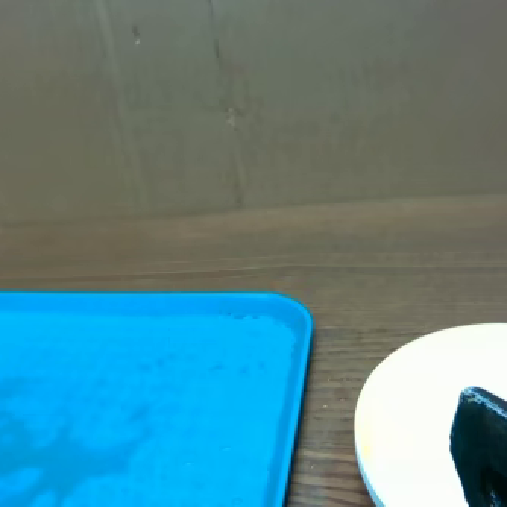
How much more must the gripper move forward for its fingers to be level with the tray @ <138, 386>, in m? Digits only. 0.220
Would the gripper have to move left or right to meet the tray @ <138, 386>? left
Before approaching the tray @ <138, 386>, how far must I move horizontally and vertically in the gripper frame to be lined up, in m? left: 0.059, then down: 0.192
